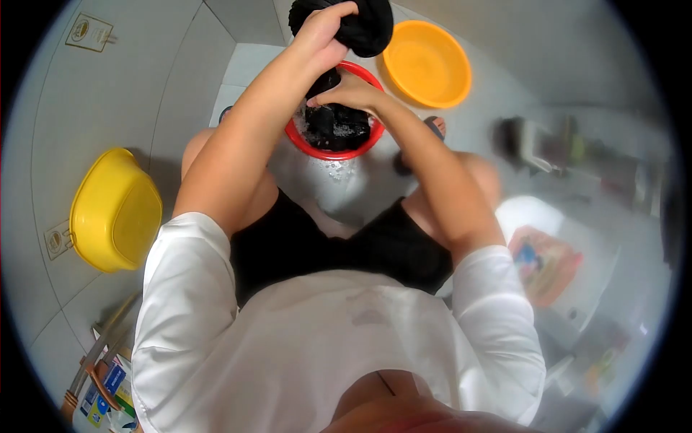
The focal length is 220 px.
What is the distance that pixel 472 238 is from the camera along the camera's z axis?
0.287 m

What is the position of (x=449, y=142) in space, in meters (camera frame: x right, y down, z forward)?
(0.518, -0.323, 0.904)

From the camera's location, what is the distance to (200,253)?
0.682ft

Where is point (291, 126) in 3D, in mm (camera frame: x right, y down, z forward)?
(-161, -299, 721)

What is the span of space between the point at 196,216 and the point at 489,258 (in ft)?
1.222

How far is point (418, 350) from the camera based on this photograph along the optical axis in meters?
0.213

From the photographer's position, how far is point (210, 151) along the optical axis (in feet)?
0.735

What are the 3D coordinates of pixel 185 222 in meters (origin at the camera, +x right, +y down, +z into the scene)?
(-0.176, 0.012, 0.214)

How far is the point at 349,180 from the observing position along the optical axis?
2.891 feet

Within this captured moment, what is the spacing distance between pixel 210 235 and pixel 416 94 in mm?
804

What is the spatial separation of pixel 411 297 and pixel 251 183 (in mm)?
277

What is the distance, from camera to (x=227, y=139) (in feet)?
0.728

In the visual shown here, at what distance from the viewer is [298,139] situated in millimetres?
716

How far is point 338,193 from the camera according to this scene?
0.889 m

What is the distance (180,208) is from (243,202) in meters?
0.091

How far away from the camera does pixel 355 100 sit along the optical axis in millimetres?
340
